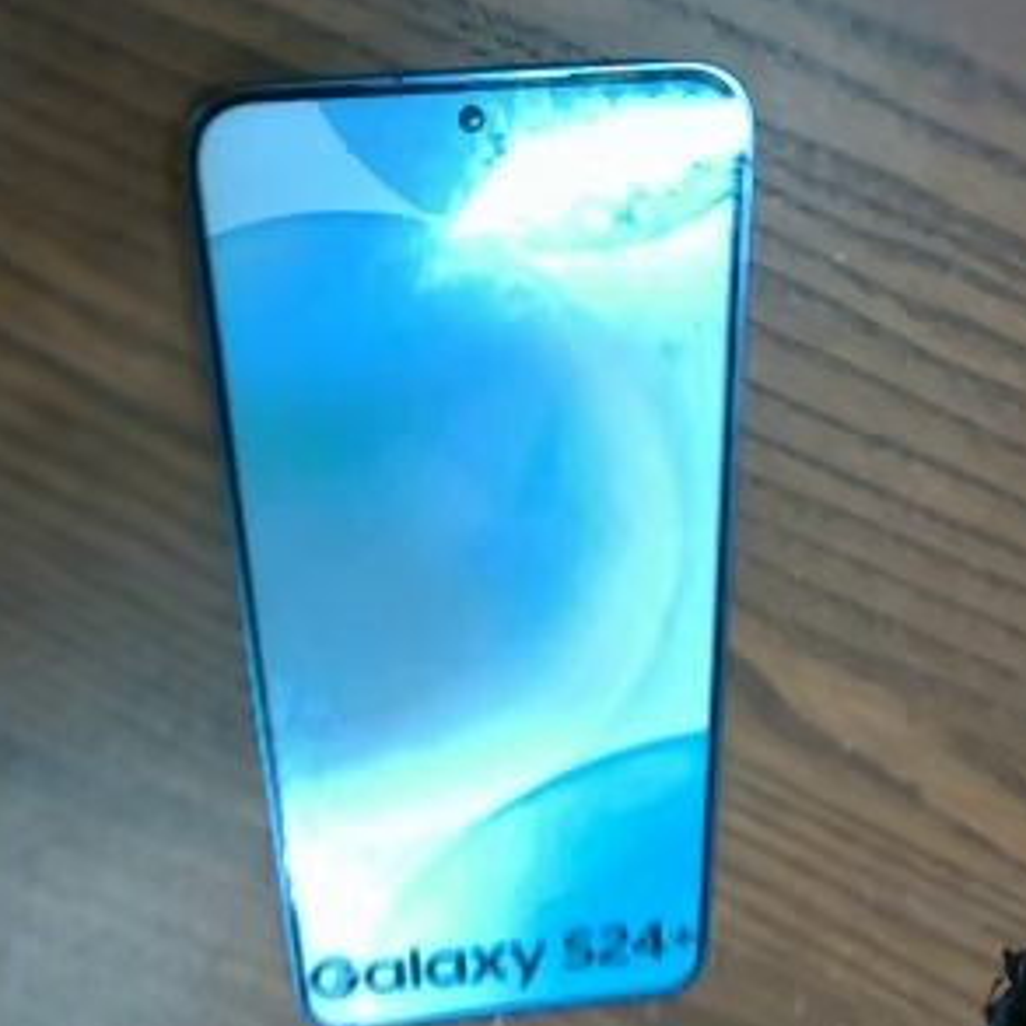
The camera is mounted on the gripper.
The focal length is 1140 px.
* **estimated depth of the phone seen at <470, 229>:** 155 mm
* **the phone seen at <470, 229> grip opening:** 75 mm
